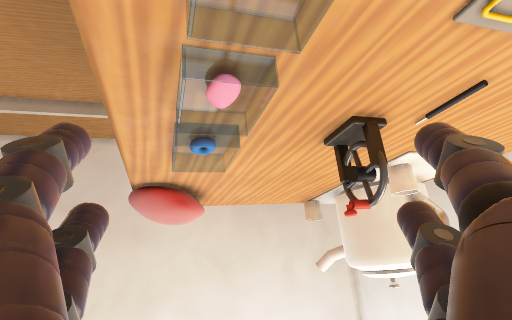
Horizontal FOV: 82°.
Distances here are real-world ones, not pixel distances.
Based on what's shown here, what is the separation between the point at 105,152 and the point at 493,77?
2.21 m

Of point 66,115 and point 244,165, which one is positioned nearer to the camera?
point 244,165

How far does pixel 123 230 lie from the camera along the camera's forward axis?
197.5cm

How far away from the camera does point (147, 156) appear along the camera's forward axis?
1.877 feet

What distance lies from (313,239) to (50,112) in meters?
1.95

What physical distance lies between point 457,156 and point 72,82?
1773 millimetres

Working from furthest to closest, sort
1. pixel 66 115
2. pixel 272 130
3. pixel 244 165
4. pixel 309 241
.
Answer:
pixel 309 241
pixel 66 115
pixel 244 165
pixel 272 130

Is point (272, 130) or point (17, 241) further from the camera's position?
point (272, 130)

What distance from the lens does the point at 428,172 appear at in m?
0.86

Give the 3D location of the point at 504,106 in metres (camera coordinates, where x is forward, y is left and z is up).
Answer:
(0.503, -0.421, 0.091)

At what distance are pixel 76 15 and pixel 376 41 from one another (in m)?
0.29

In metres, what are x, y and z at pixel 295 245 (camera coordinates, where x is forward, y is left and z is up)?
(2.283, -0.304, -0.658)

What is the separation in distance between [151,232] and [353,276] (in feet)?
5.15

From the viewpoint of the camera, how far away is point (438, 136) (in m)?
0.13

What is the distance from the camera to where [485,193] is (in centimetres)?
8.2

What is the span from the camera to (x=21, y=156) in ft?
0.32

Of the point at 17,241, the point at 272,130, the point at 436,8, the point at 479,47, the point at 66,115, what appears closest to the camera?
the point at 17,241

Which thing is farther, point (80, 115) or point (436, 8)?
point (80, 115)

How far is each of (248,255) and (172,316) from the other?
24.58 inches

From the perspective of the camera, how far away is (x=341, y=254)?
3.529ft

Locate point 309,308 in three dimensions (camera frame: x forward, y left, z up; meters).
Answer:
(2.151, -0.388, -1.076)

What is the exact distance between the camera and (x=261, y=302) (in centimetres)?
207.0

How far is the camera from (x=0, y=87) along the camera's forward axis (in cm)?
149.9
